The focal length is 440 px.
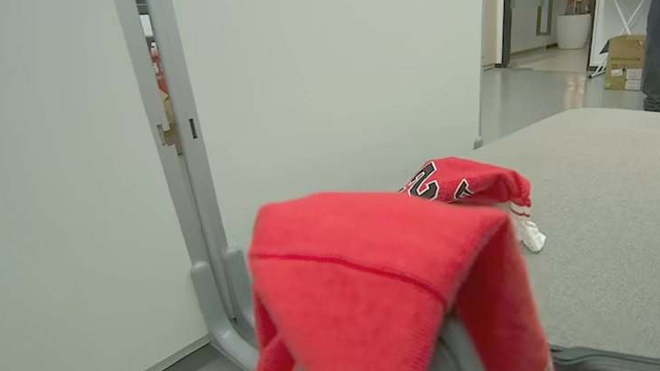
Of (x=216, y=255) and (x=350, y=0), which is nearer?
(x=216, y=255)

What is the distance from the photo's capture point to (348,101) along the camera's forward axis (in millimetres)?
1038

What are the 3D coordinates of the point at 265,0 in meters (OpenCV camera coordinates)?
(-0.116, -0.341, 0.856)

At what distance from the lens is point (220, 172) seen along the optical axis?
85.7 centimetres

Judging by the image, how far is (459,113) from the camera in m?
1.342

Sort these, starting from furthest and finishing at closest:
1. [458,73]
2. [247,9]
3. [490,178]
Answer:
[458,73] → [247,9] → [490,178]

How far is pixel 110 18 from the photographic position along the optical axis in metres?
0.699

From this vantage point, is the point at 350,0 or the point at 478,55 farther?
the point at 478,55

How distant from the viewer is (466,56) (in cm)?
131.0

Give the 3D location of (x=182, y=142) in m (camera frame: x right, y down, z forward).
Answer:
(-0.252, -0.074, 0.803)

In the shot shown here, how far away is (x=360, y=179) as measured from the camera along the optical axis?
1.107 metres

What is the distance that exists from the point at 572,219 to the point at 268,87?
59.9 cm

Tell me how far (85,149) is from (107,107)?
0.072m

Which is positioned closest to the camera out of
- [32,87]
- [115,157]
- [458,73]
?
[32,87]

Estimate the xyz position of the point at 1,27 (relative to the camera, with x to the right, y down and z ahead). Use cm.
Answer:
(-42.4, -20.4, 61.4)

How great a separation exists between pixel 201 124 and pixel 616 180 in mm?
708

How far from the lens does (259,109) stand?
888 millimetres

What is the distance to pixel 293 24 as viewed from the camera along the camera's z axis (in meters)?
0.904

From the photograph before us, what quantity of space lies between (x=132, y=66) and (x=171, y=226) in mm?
273

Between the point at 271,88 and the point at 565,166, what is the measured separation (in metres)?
0.567

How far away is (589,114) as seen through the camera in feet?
3.628

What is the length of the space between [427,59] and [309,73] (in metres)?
0.407
